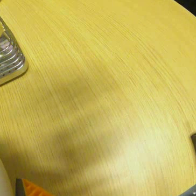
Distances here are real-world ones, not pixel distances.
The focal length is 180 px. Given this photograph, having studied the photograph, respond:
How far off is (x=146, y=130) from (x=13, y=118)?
173 mm

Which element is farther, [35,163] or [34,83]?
[34,83]

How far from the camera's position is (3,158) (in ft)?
0.612

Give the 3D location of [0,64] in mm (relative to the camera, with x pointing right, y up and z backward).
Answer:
(-118, 51, -194)

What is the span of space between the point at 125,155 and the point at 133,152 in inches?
0.42

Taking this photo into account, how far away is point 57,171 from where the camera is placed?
183 millimetres

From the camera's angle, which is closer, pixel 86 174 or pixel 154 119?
pixel 86 174

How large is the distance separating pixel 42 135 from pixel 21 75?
105mm

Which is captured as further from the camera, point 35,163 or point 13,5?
point 13,5

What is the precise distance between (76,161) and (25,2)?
1.231ft

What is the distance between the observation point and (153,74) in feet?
0.769

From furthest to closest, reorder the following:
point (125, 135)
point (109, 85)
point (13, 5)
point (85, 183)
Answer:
point (13, 5) > point (109, 85) > point (125, 135) > point (85, 183)

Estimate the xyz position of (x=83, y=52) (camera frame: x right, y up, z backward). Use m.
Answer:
(-0.017, 0.073, -0.249)

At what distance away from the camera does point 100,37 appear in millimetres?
262

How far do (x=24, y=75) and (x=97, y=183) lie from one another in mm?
189

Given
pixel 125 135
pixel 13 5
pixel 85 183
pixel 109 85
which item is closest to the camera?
pixel 85 183

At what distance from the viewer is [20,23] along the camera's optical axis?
28.9 cm

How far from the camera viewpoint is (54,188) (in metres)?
0.174

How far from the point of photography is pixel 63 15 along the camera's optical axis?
0.293 meters

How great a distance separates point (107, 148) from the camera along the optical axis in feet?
0.644

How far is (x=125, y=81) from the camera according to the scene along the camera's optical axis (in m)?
0.230

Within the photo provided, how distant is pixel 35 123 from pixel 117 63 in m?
0.144

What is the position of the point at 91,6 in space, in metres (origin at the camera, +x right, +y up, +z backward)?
(0.013, 0.197, -0.303)
